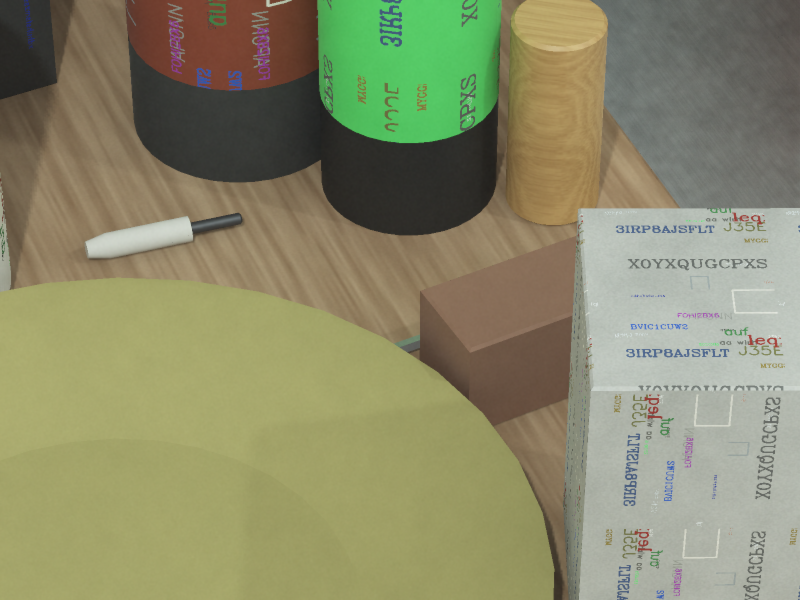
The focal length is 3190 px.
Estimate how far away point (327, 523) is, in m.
0.965
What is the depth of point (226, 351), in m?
1.006
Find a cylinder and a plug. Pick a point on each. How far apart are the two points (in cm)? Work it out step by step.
Cylinder: pixel (555, 109), depth ~ 104.0 cm
Plug: pixel (154, 236), depth ~ 105.9 cm
Gap across the image ~ 13.8 cm
Depth gap = 105.9 - 104.0 = 1.9 cm
Total distance = sqrt(gap across the image**2 + depth gap**2) = sqrt(13.8**2 + 1.9**2) = 13.9 cm
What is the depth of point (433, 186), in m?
1.058
